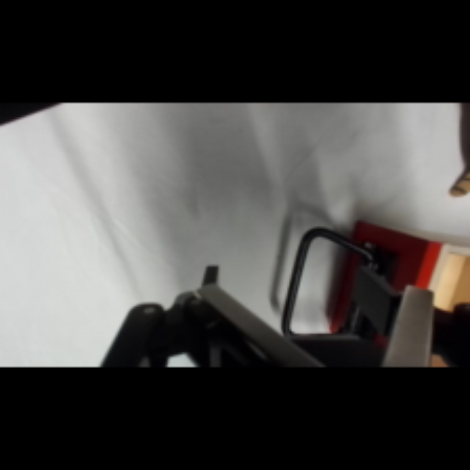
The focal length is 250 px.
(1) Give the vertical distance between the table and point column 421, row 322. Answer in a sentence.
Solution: Its height is 159 mm.
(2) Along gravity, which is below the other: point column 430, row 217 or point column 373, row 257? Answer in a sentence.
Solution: It's point column 430, row 217.
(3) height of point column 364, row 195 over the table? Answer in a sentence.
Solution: Its height is 0 mm.
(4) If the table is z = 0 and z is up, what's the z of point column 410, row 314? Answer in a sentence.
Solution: Its height is 154 mm.
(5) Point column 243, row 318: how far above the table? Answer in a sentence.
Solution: Its height is 154 mm.
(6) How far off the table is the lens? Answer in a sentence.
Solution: The camera is at 233 mm.
